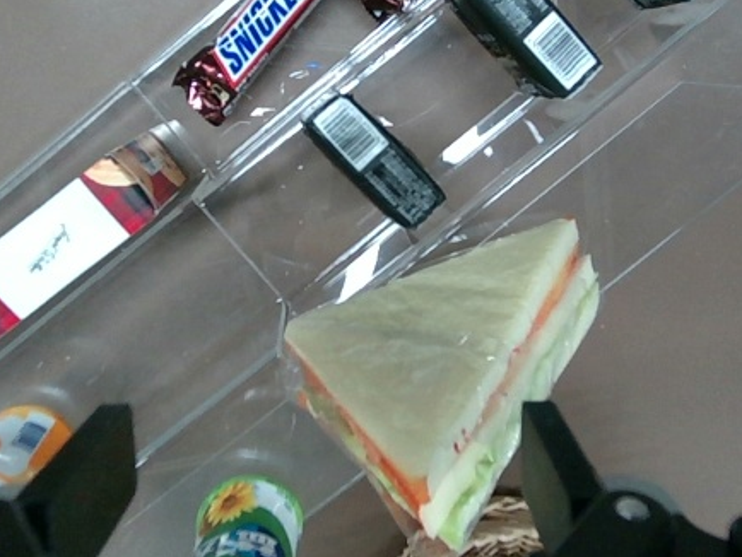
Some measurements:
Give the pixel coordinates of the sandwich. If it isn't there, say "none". (453, 369)
